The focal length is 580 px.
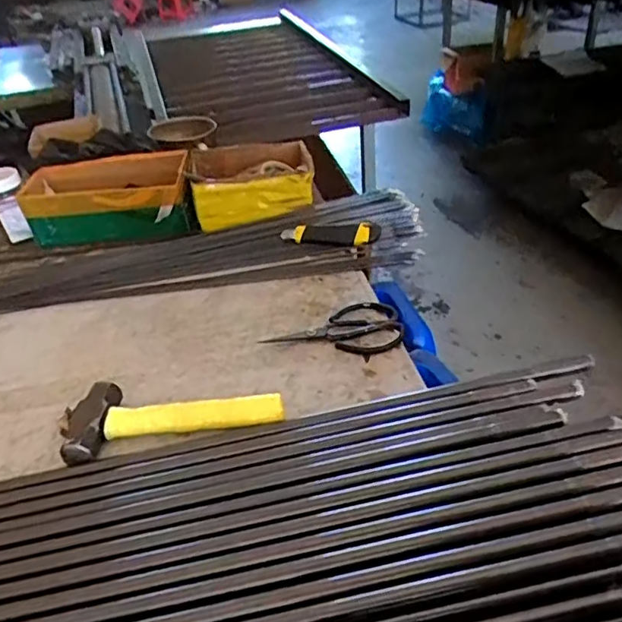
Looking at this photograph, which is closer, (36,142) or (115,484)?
(115,484)

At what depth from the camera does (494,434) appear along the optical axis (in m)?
0.58

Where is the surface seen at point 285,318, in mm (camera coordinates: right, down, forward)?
(-36, 11, 815)

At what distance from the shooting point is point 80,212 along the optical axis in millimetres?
968

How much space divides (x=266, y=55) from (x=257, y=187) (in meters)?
1.18

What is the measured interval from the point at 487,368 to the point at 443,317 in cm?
30.3

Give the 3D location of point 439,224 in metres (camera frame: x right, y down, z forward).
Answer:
(0.598, -0.402, 2.696)

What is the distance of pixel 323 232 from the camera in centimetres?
94.2

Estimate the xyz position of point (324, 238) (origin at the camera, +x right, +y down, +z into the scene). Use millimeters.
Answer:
(22, -116, 943)

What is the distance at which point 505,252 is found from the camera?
2472mm

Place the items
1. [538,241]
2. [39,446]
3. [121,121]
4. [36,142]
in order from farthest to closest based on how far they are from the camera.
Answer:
[538,241]
[121,121]
[36,142]
[39,446]

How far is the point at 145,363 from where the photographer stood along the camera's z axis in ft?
2.49

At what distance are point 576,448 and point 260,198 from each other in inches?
25.73

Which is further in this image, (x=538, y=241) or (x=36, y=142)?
(x=538, y=241)

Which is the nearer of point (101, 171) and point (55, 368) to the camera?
point (55, 368)

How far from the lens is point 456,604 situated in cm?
44.4

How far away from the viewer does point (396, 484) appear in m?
0.53

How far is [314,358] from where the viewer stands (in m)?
0.74

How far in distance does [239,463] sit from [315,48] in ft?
5.07

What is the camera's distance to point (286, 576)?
46.9cm

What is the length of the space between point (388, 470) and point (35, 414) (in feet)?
1.43

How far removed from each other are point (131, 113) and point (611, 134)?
1.56 m

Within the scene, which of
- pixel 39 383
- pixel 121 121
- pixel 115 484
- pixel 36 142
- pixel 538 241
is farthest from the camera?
pixel 538 241
